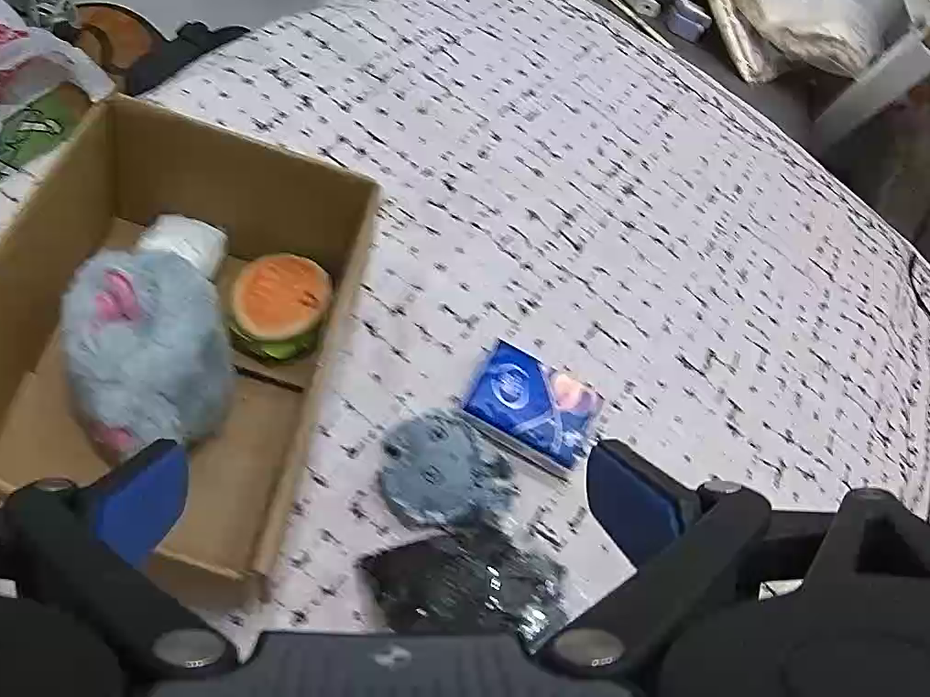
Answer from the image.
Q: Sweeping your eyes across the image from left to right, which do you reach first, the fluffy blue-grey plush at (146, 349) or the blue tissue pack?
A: The fluffy blue-grey plush
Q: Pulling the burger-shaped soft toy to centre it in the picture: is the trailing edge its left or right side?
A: Left
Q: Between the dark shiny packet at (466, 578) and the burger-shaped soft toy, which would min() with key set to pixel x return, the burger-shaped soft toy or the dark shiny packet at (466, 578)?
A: The burger-shaped soft toy
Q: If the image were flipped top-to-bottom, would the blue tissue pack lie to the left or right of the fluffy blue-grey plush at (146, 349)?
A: Right
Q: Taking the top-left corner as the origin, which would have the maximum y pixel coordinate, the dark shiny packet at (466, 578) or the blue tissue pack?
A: The dark shiny packet
